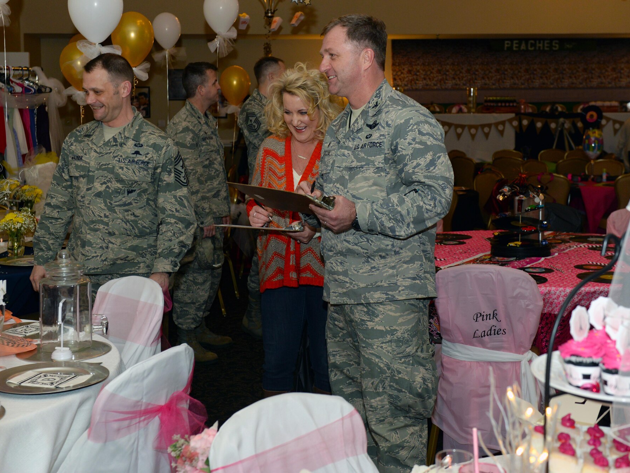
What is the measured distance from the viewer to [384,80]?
215cm

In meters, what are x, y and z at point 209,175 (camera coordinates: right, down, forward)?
(-0.73, -0.42, 4.58)

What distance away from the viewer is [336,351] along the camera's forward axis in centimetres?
231

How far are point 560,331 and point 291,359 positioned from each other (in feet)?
3.78

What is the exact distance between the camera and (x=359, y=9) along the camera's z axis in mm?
10100

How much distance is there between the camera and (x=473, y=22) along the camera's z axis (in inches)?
409

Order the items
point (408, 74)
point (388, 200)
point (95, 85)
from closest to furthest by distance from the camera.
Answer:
1. point (388, 200)
2. point (95, 85)
3. point (408, 74)

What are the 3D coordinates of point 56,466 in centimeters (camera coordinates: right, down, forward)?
(-64, 57, 164)

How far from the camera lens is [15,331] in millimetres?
2253

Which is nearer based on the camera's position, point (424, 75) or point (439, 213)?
point (439, 213)

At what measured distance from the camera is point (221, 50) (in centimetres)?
640

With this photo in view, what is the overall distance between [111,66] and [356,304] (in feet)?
5.02

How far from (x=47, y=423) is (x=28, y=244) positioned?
2.65 meters

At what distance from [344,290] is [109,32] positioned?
3.55 metres

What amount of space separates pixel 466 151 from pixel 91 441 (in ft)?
27.4

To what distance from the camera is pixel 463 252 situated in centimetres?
330

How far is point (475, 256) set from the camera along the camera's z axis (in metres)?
3.19

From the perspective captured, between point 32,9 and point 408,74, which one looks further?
point 408,74

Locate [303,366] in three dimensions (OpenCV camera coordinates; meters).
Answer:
(-0.05, 0.59, 3.02)

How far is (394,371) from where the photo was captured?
81.9 inches

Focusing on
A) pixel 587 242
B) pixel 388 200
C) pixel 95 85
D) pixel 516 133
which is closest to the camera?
pixel 388 200

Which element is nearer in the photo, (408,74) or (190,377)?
(190,377)

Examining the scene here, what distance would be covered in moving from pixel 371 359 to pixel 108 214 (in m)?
1.36
